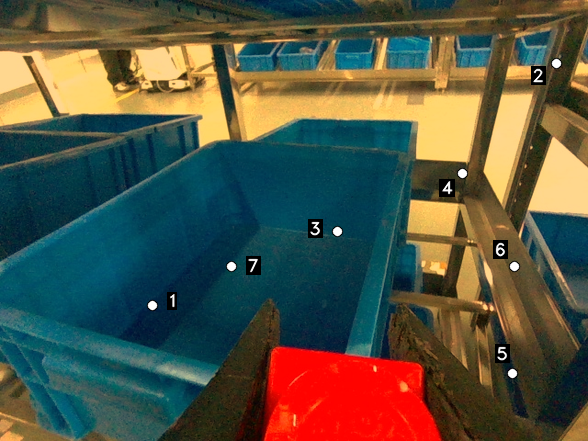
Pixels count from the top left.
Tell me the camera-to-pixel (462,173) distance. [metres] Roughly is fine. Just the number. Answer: 0.96
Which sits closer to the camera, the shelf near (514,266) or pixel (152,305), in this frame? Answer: pixel (152,305)
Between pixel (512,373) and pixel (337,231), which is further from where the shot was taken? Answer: pixel (337,231)
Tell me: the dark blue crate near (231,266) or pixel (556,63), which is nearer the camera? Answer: dark blue crate near (231,266)
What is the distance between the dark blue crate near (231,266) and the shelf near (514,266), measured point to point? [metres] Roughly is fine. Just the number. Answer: 0.46
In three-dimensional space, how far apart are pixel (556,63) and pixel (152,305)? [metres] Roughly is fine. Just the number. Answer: 0.87
